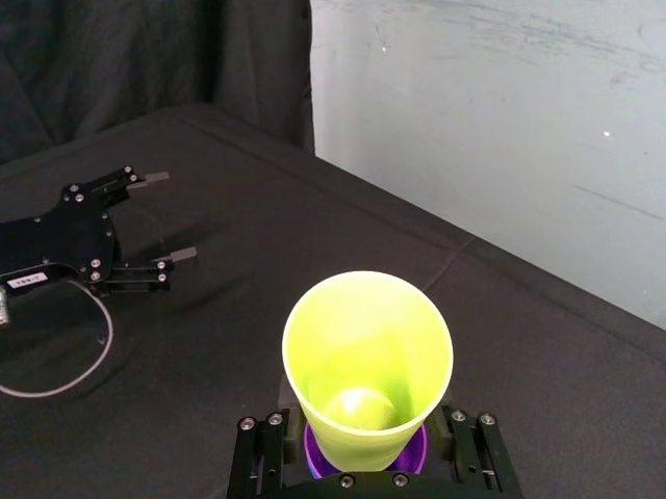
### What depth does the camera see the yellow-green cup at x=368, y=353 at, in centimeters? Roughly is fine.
18 centimeters

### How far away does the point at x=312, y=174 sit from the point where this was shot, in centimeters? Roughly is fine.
57 centimeters

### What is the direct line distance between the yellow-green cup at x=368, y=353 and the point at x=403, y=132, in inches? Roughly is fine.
28 inches

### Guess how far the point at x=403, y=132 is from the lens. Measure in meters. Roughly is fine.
0.81 meters

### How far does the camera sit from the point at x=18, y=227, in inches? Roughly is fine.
11 inches

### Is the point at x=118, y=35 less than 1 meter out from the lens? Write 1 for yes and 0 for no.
1

